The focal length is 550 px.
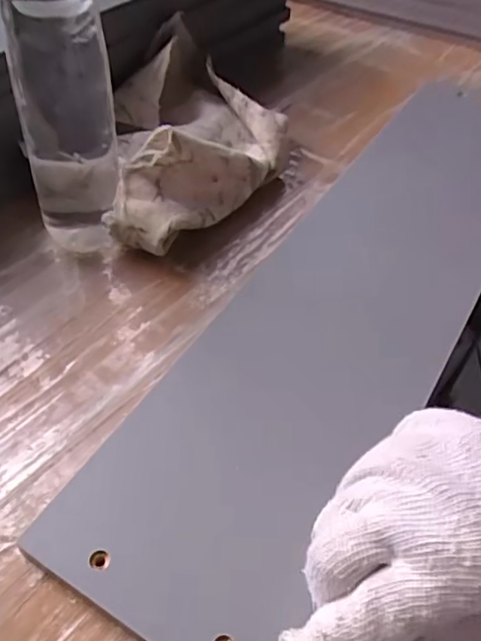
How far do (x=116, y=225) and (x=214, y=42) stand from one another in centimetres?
31.7

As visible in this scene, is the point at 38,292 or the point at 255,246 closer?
the point at 38,292

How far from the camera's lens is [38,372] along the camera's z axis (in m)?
0.315

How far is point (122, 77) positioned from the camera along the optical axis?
19.87 inches

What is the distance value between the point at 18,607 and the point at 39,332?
17.0cm

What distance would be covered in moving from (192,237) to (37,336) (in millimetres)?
137

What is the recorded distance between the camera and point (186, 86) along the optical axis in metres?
0.569

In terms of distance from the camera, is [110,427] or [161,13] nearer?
[110,427]

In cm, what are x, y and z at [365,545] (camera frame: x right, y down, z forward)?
(4.3, 7.7, 18.5)

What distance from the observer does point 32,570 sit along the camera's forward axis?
22.9 cm

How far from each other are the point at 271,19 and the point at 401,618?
64.4 centimetres

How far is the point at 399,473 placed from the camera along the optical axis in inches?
7.95

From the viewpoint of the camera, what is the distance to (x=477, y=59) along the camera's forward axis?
2.249 ft

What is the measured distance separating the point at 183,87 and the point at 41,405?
389 millimetres

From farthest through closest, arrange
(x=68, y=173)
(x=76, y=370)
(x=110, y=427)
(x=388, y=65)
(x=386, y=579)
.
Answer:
(x=388, y=65) > (x=68, y=173) > (x=76, y=370) > (x=110, y=427) > (x=386, y=579)

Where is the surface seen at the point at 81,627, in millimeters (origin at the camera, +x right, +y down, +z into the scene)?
(-67, 131, 214)

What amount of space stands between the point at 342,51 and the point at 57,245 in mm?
455

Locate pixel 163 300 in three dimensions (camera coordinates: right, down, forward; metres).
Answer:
(-0.052, -0.012, 0.366)

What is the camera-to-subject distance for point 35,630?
0.212 m

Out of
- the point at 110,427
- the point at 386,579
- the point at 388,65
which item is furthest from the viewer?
the point at 388,65

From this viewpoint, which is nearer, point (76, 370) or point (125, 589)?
point (76, 370)

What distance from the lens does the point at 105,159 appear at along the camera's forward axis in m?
0.382

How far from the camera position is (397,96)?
0.626 m
